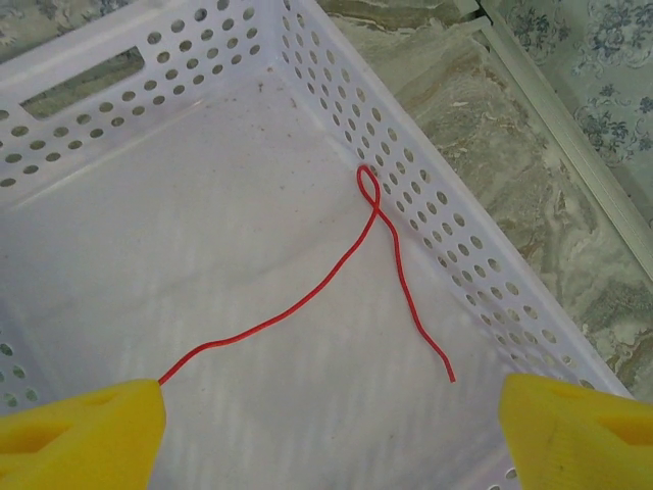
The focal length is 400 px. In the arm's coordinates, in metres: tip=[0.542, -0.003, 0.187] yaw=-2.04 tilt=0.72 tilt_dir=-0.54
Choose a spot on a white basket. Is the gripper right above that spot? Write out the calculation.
White basket: at (157, 237)
Going straight down, the gripper lands at: (317, 374)
Offset right in the image ≈ -0.102 m
Offset up in the image ≈ 0.087 m
Image right, in the arm's axes = (cos(yaw), sin(yaw)) = (cos(-2.04), sin(-2.04)) = (-0.452, -0.892)
Image up, in the arm's axes = (-sin(yaw), cos(yaw)) = (0.892, -0.452)
Move = offset right × image right + offset up × image up = -0.102 × (-0.452, -0.892) + 0.087 × (0.892, -0.452) = (0.124, 0.052) m
New position = tip + move = (0.542, -0.003) + (0.124, 0.052) = (0.666, 0.049) m
Distance to move = √(0.124² + 0.052²) = 0.134 m
Lined up (within 0.02 m)? 0.134 ≥ 0.02, so no
